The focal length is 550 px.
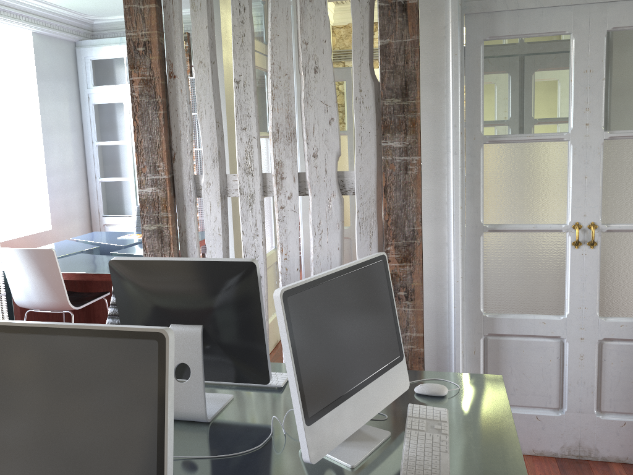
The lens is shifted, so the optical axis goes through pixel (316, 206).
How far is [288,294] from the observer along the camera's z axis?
1285 mm

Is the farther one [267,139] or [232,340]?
[267,139]

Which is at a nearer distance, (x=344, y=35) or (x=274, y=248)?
(x=274, y=248)

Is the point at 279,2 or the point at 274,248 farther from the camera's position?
the point at 274,248

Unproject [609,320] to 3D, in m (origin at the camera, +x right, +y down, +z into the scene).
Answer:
(1.33, 0.52, 2.49)

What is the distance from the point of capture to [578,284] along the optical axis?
8.18 feet

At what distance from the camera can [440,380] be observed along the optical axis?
1848 millimetres

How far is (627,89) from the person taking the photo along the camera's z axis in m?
2.36

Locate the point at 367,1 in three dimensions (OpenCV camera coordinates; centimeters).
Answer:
(24, -95, 253)

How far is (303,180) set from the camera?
273 centimetres

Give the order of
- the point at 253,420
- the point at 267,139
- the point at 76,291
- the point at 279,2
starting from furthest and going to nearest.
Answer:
the point at 76,291
the point at 267,139
the point at 279,2
the point at 253,420

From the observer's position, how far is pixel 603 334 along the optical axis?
2.50 m

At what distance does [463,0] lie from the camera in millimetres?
2434

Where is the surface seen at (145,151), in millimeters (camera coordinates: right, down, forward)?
(-884, -288, 2831)

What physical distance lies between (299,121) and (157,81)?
2.29 m

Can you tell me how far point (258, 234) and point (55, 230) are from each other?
163 inches

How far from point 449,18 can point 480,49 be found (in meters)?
0.20

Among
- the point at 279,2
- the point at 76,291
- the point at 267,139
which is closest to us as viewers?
the point at 279,2

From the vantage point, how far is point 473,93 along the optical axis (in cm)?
249

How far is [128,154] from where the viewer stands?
6418 mm

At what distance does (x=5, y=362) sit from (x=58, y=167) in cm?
553

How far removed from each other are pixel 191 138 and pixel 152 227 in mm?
515

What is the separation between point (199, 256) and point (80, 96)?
4475 mm
